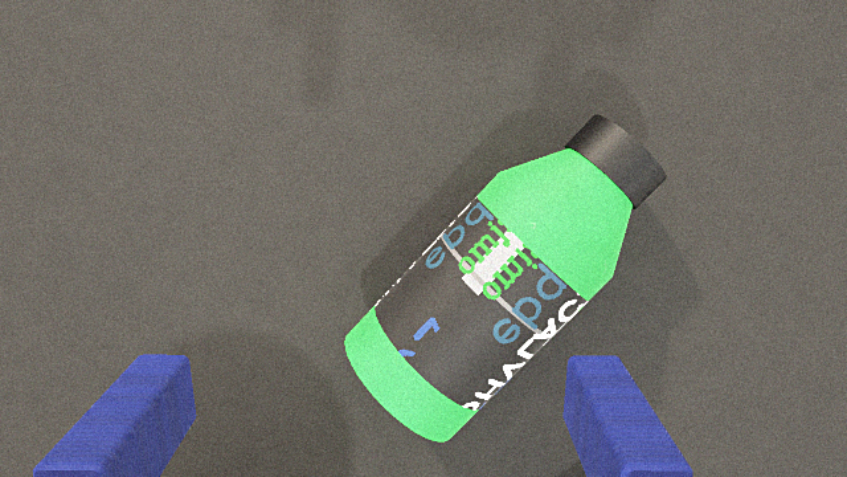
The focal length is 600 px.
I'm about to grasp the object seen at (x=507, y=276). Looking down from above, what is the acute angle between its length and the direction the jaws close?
48 deg

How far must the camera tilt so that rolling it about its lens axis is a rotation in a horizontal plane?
8 deg

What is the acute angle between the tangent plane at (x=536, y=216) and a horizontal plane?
21 deg

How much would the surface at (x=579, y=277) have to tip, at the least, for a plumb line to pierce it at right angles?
32 deg

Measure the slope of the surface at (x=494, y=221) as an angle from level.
42 deg

